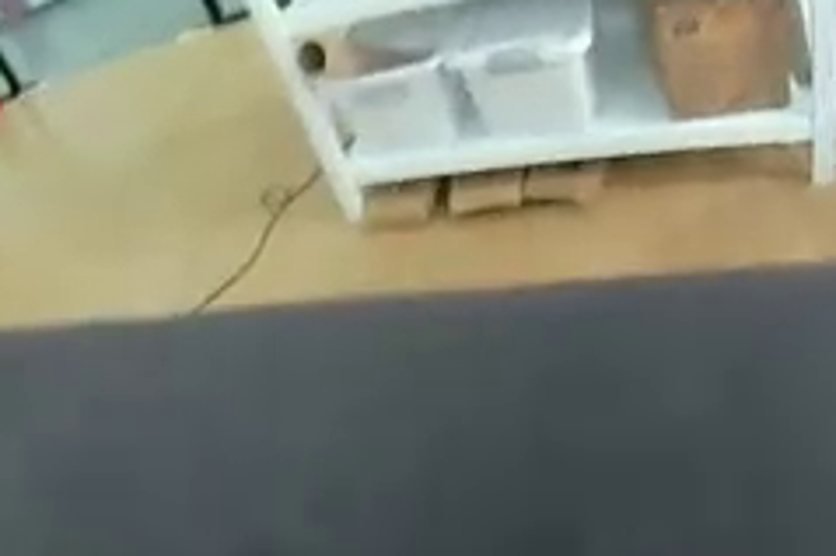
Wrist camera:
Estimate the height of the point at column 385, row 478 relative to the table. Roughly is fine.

0 cm

